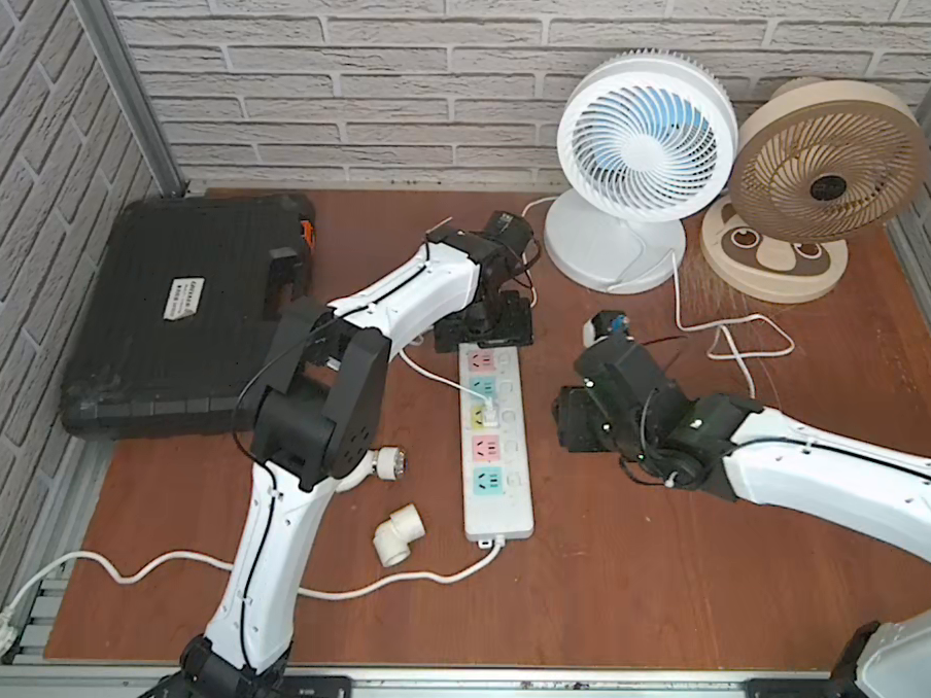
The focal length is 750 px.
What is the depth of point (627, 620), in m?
0.81
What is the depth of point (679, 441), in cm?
61.6
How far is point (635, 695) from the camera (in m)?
0.78
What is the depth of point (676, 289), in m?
1.06
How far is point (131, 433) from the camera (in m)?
0.92
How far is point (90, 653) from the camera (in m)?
0.80
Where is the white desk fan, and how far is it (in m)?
(645, 138), 0.908 m
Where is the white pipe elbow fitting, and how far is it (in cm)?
(394, 538), 84.4 cm
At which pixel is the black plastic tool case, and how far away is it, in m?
(193, 306), 0.983 m
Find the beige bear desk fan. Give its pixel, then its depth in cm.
(819, 168), 92.2 cm
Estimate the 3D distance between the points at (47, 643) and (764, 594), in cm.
78.5
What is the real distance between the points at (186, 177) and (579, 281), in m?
0.69
